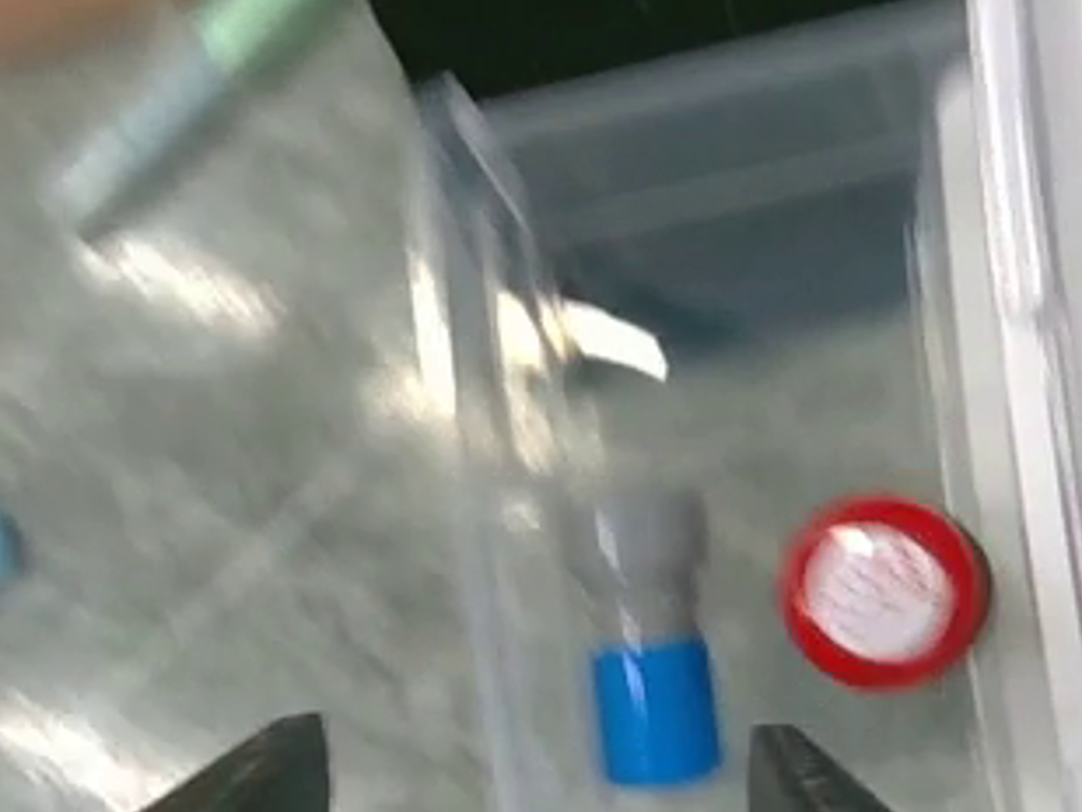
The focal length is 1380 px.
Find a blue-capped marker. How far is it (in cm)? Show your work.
Position in the image: (653, 663)
Opposite edges: (633, 493), (651, 786)
Size in pixels = √((651 − 633)² + (786 − 493)²) = 294 px
Physical size ≈ 6.4 cm
Depth = focal length × physical size / size in pixels = 1380 × 6.4 / 294 = 30.0 cm
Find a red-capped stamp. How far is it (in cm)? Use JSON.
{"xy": [884, 593], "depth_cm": 24.3}
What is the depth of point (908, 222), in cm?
38.5
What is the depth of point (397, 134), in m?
0.43
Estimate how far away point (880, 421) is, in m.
0.40
